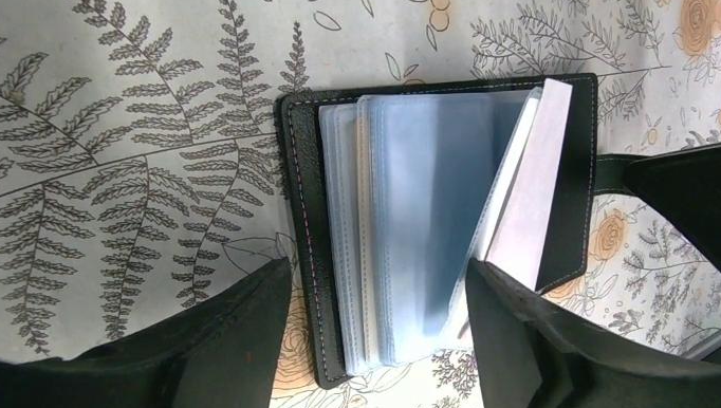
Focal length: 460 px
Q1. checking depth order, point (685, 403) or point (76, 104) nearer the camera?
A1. Point (685, 403).

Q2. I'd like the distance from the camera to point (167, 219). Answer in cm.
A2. Approximately 13.4 centimeters.

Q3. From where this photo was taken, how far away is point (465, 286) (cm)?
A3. Approximately 15.2 centimeters.

